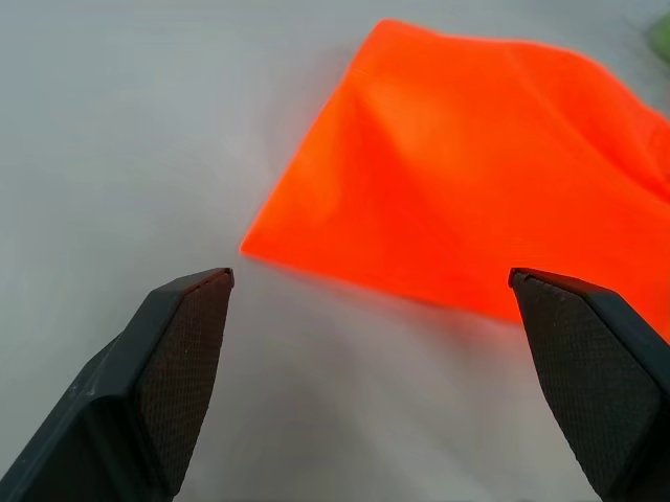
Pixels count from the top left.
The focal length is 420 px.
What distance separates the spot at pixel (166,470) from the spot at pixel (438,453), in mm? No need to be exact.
71
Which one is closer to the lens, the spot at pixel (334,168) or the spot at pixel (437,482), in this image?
spot at pixel (437,482)
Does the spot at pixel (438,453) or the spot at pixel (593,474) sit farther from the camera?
spot at pixel (438,453)
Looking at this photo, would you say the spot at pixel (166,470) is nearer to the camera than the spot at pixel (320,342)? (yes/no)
Yes.
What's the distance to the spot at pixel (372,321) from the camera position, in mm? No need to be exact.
125
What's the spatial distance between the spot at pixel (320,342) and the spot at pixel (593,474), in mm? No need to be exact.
69
